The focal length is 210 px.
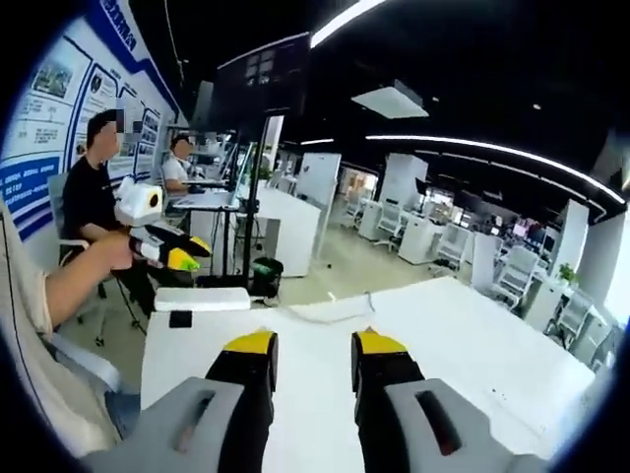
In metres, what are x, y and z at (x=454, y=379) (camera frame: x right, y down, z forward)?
(0.296, 0.297, 0.288)

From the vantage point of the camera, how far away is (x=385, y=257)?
3.466m

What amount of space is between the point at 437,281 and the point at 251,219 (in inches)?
35.71

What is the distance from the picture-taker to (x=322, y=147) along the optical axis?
4.879 m

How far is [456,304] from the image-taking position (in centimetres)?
60.8

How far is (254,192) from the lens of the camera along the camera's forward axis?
2.935 feet

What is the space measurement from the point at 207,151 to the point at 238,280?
3.516 metres

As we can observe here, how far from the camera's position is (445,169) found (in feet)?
15.909

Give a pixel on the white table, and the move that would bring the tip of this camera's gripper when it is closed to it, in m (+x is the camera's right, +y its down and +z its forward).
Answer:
[325, 384], offset (0.006, 0.182, 0.152)

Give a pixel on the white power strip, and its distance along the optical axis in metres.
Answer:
[202, 299], 0.397 metres

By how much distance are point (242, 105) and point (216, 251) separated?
1.322m

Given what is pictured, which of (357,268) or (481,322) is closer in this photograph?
(481,322)

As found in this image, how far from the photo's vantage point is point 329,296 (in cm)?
196.5

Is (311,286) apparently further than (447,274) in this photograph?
No

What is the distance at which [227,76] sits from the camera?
70.6 cm

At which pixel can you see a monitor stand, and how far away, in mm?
(246, 207), 889 mm

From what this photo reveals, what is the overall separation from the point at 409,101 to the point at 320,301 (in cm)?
286.4

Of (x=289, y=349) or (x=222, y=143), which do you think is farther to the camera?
(x=222, y=143)

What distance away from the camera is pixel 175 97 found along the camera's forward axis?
117.13 inches

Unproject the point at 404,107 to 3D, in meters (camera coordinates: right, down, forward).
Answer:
(1.381, -2.038, 2.514)
